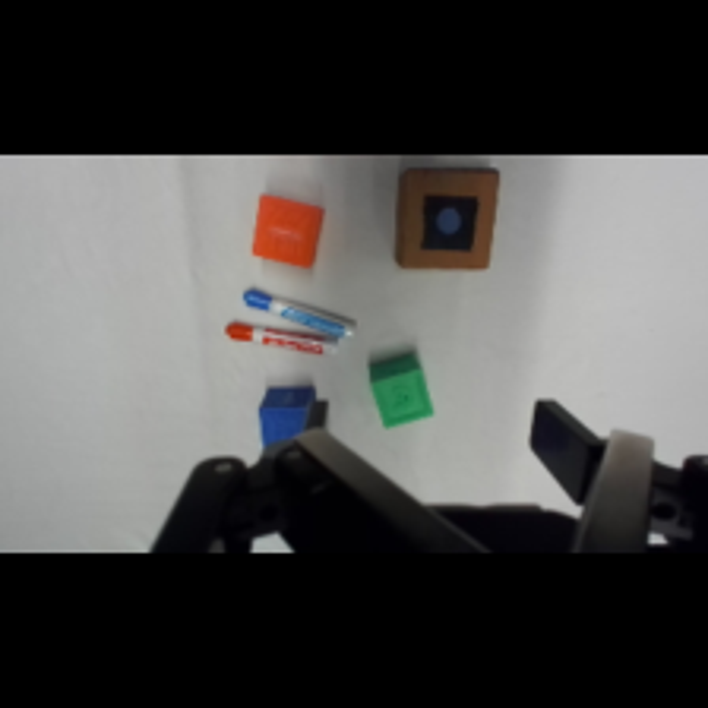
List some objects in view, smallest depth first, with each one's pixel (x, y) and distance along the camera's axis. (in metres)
orange cube: [286, 232]; 0.354 m
brown wooden box: [415, 188]; 0.355 m
green cube: [399, 387]; 0.410 m
blue cube: [282, 412]; 0.415 m
blue marker: [336, 327]; 0.425 m
red marker: [305, 342]; 0.428 m

